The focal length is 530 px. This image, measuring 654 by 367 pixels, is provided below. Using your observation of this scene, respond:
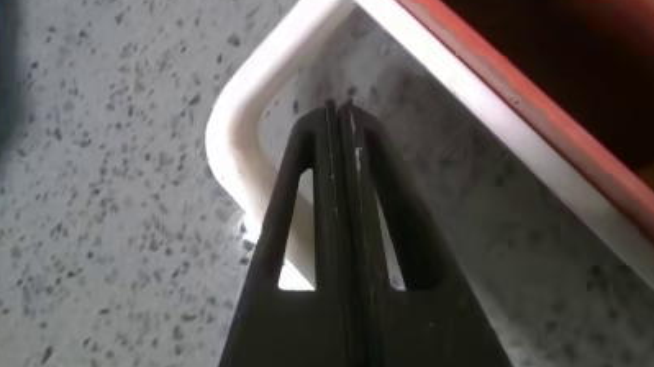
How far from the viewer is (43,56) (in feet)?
0.579

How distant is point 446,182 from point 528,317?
4.1cm

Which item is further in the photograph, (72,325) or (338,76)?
(72,325)

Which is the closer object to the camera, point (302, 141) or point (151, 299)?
point (302, 141)

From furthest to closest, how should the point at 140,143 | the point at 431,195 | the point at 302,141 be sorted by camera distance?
the point at 140,143 > the point at 431,195 > the point at 302,141

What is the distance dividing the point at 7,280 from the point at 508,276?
0.172m

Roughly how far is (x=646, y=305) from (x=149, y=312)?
14.4 centimetres

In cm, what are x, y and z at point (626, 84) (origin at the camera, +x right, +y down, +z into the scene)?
(6.6, -2.2, 12.0)

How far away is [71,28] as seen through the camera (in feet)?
0.566

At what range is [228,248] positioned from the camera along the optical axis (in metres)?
0.167

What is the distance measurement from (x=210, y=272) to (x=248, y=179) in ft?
0.196

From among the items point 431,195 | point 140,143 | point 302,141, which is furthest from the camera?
point 140,143

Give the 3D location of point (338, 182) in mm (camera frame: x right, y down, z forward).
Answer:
(2, 0, 99)

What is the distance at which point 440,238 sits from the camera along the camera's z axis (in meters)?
0.089

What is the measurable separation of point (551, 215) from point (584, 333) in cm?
3.1

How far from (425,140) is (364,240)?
6.8cm

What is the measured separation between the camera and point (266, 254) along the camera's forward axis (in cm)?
8.7

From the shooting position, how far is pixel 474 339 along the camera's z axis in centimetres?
7.4

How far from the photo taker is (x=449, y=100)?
0.145m

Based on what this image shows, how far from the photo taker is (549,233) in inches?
5.62

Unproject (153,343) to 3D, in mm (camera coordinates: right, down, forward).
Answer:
(-58, 53, 177)

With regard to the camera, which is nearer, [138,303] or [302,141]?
[302,141]

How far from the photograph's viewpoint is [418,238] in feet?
0.300
